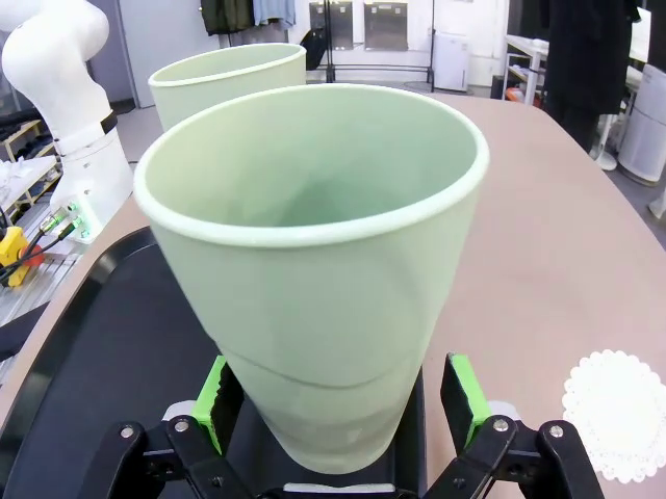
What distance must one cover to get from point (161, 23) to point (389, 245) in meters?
4.146

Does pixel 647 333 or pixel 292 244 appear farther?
pixel 647 333

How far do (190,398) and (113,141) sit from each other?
498 millimetres

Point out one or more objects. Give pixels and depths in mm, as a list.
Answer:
- bare coaster (618, 416): 174 mm

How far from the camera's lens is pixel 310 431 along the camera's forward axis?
120 millimetres

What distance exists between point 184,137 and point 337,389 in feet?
0.268

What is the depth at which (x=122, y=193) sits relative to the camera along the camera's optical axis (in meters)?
0.553

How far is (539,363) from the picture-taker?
21.1 cm

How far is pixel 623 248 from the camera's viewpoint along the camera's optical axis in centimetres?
28.8

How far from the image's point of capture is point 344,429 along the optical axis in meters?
0.118

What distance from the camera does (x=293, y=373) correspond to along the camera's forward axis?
0.285ft

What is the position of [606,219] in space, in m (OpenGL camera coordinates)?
(0.283, 0.045, -0.322)

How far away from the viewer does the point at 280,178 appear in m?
0.131

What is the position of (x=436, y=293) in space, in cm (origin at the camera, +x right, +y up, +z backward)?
(2.3, -0.7, -8.2)

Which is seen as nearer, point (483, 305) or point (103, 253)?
point (483, 305)

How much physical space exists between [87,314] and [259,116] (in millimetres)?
239

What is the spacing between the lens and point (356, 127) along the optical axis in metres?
0.121

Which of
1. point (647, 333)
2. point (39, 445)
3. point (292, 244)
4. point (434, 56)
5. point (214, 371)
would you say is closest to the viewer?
point (292, 244)
